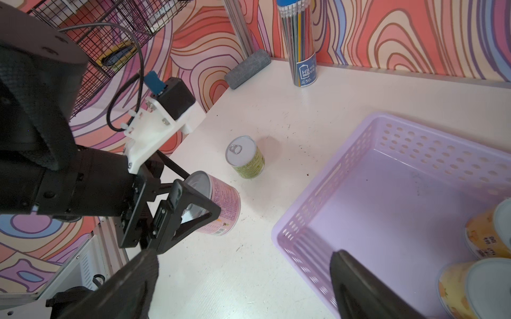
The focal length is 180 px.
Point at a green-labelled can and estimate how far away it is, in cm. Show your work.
Position in the image: (243, 155)
Edge pixels: (231, 141), (260, 173)
Size in the image = sqrt((260 - 231)^2 + (173 - 141)^2) = 43 px
Real size: about 9.6 cm
Depth = focal length * real size / size in the image = 180 * 9.6 / 43 = 40.2 cm
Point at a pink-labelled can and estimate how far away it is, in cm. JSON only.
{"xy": [224, 195], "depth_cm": 24.5}
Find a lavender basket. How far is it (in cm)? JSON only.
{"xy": [392, 198], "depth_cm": 29.4}
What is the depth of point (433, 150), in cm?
26.0
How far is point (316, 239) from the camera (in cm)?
31.0
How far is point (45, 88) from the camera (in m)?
0.10
